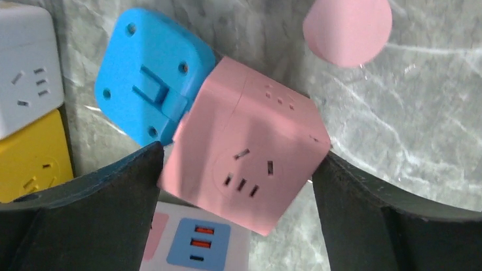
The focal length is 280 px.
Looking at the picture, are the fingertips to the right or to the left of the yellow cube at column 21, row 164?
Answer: Right.
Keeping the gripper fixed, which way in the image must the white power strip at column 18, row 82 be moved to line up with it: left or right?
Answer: Right.
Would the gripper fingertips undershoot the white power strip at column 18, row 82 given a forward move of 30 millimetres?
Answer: No.
